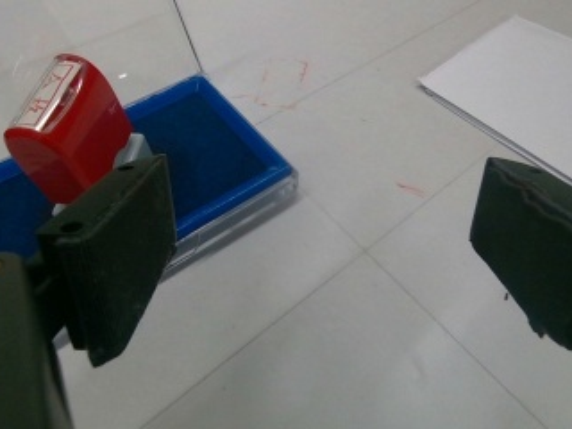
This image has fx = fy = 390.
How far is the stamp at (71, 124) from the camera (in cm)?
13.3
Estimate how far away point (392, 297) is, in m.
0.156
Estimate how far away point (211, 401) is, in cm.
13.5
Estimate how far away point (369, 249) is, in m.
0.168
